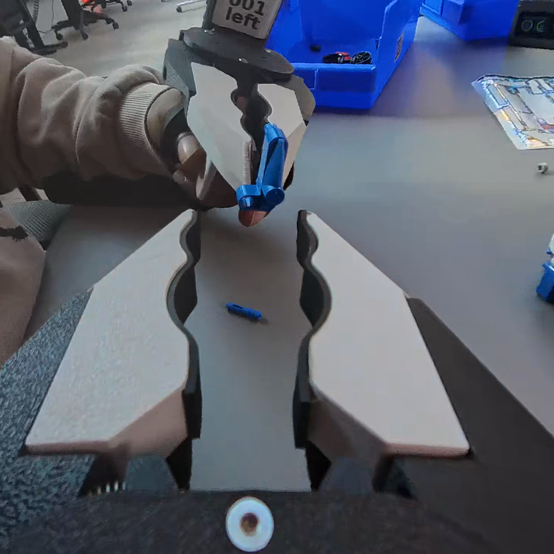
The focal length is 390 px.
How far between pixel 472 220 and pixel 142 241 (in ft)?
0.831

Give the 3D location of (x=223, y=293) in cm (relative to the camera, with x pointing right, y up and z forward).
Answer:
(-3.8, -0.9, 26.5)

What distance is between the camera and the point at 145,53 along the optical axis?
3139 mm

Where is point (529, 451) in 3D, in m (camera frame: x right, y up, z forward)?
(0.039, -0.027, 0.067)

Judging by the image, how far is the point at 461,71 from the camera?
1.615 ft

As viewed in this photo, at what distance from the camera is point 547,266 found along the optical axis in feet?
0.764

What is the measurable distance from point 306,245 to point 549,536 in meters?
0.085

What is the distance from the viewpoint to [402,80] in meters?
0.492

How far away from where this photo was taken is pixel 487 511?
0.195 ft

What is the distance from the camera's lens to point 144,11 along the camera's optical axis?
4.328 m

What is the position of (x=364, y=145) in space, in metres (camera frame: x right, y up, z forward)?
(0.084, 0.132, 0.387)

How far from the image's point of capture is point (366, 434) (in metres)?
0.068

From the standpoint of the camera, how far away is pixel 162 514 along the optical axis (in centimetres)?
5.2

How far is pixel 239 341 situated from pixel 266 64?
0.172 meters

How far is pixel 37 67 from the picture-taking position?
0.326m
